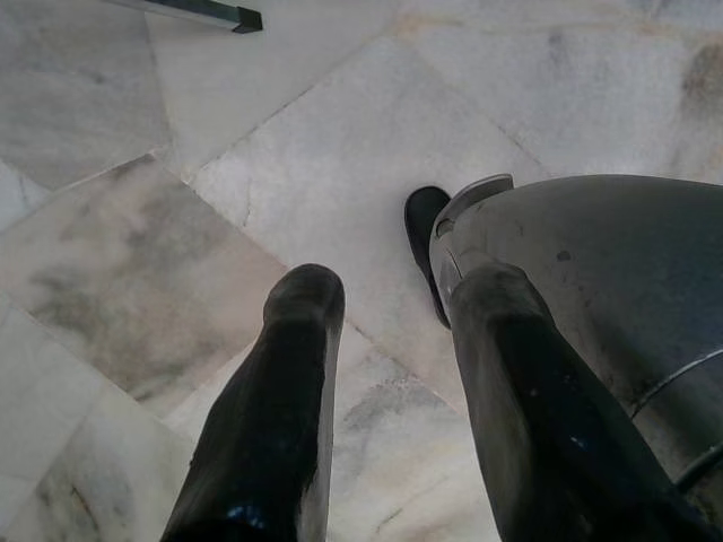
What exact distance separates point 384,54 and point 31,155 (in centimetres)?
46.7

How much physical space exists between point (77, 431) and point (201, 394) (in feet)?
0.651

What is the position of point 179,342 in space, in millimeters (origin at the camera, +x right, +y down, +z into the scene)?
(-252, 88, 614)

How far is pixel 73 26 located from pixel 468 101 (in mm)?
487

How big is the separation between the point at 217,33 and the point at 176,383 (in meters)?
0.457

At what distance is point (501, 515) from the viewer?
7.1cm

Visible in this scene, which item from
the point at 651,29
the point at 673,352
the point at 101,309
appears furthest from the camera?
the point at 101,309

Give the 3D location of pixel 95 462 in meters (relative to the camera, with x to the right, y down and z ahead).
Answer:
(-0.392, 0.268, 0.654)

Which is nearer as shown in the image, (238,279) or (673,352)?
(673,352)

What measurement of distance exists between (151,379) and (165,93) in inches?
14.97

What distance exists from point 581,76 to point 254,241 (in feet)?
1.471

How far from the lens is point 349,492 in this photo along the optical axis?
0.650 metres

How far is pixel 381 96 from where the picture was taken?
548mm

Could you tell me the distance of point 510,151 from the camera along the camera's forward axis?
55.5cm

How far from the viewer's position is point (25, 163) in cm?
57.6

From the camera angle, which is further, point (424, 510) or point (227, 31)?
point (424, 510)

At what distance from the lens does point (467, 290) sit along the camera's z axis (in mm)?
90

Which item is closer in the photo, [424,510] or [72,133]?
[72,133]

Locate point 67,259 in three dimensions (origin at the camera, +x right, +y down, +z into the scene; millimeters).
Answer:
(-398, -26, 599)

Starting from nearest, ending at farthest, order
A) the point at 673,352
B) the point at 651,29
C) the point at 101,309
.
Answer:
the point at 673,352
the point at 651,29
the point at 101,309

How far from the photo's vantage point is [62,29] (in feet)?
1.776

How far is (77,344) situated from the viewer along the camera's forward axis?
62.2 centimetres

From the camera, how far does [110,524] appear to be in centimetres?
67.4
